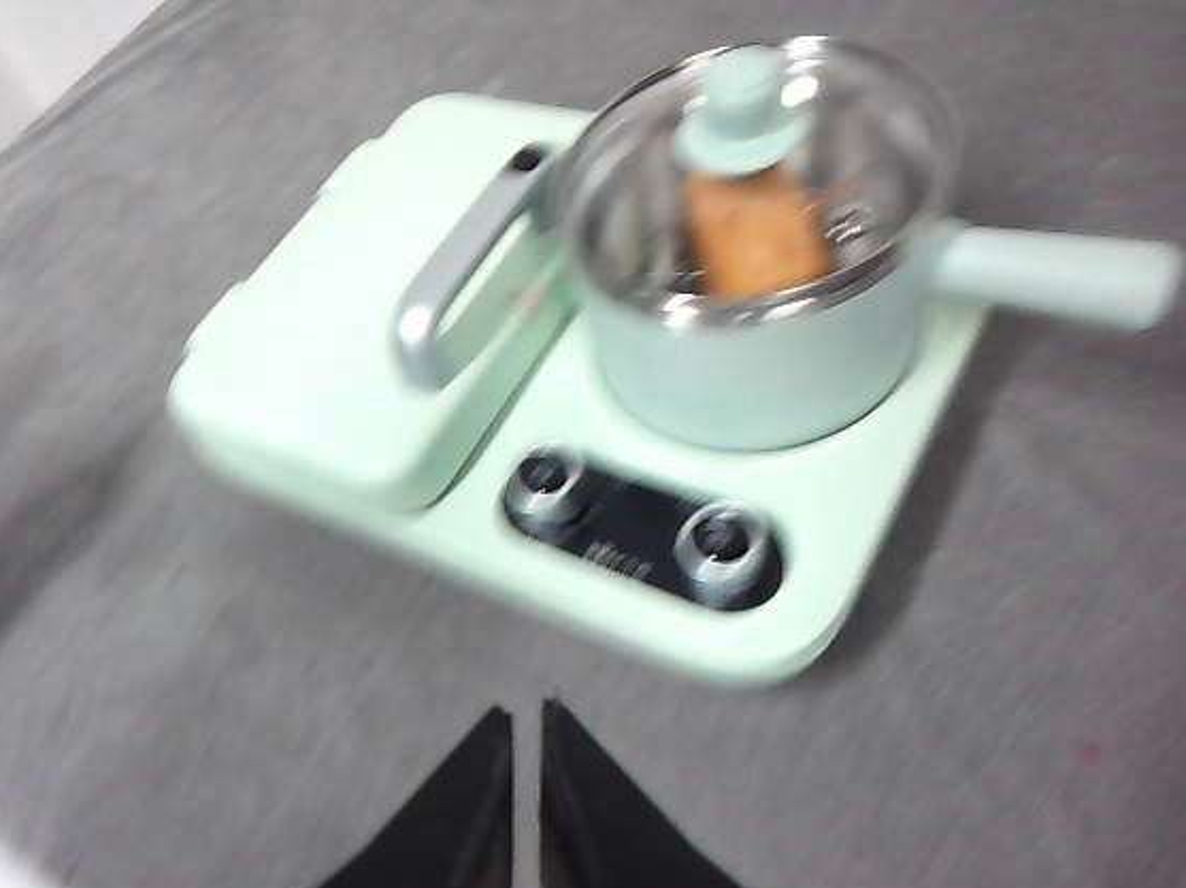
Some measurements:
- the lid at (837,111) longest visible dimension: 15.5 cm
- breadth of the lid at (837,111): 10.3 cm
